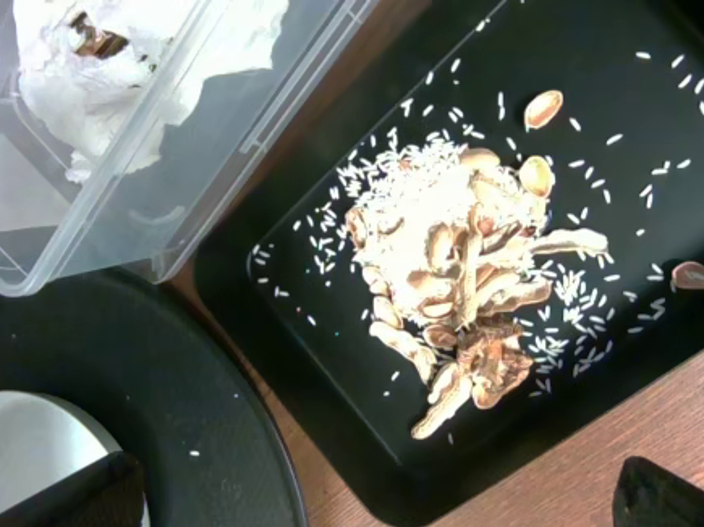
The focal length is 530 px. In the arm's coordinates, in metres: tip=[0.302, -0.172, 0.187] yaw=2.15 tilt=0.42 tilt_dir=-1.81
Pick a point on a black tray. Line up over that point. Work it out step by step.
Black tray: at (547, 46)
Going straight down, the gripper lands at: (479, 318)
Gap right in the picture ≈ 0.027 m
Gap up in the picture ≈ 0.131 m
Picture right, in the arm's axes = (cos(yaw), sin(yaw)) = (cos(2.15), sin(2.15)) = (-0.547, 0.837)
Picture up, in the arm's axes = (-sin(yaw), cos(yaw)) = (-0.837, -0.547)
Move = gap right × picture right + gap up × picture up = 0.027 × (-0.547, 0.837) + 0.131 × (-0.837, -0.547) = (-0.124, -0.049) m
Target = tip + move = (0.302, -0.172) + (-0.124, -0.049) = (0.178, -0.221) m
Length of the move = √((-0.124)² + (-0.049)²) = 0.133 m
Already lined up (within 0.02 m)? 0.133 ≥ 0.02, so no
